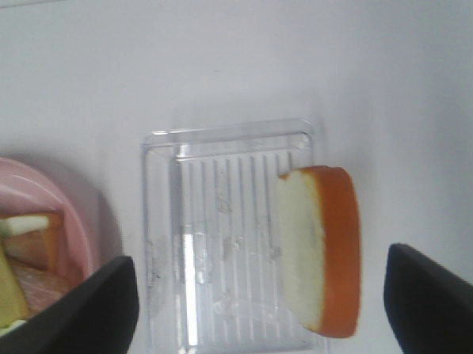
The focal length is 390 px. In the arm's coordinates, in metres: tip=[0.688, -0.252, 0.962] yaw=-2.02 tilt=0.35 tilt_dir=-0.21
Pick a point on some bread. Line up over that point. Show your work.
Bread: pixel (318, 203)
Spot straight below the gripper: (269, 205)
Gap right in the picture ~ 0.029 m
Gap up in the picture ~ 0.013 m
Picture right, in the arm's axes = (cos(yaw), sin(yaw)) = (cos(-2.02), sin(-2.02)) = (-0.434, -0.901)
Picture up, in the arm's axes = (-sin(yaw), cos(yaw)) = (0.901, -0.434)
Move = gap right * picture right + gap up * picture up = 0.029 * (-0.434, -0.901) + 0.013 * (0.901, -0.434) = (-0.001, -0.032) m
Goal = tip + move = (0.688, -0.252) + (-0.001, -0.032) = (0.687, -0.284) m
Length of the move = sqrt((-0.001)**2 + (-0.032)**2) = 0.032 m
Lined up already (within 0.02 m)? 0.032 >= 0.02, so no
